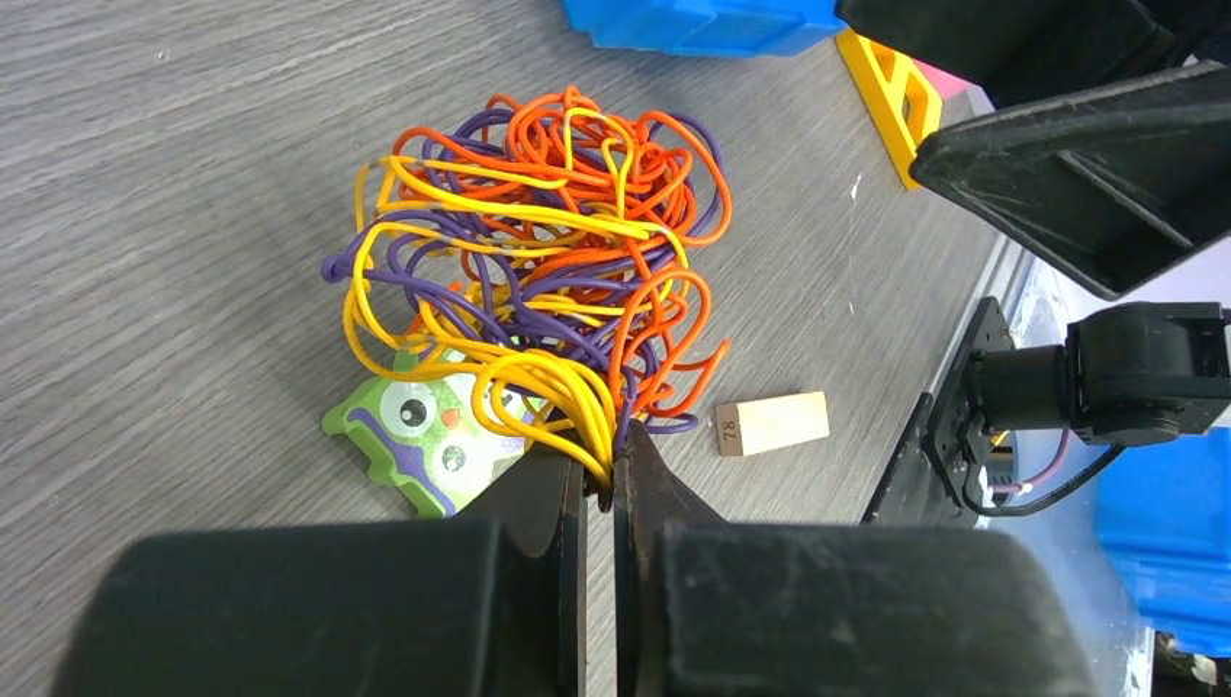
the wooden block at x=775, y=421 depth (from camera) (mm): 306
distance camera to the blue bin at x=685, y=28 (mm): 257
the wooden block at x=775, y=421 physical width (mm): 25
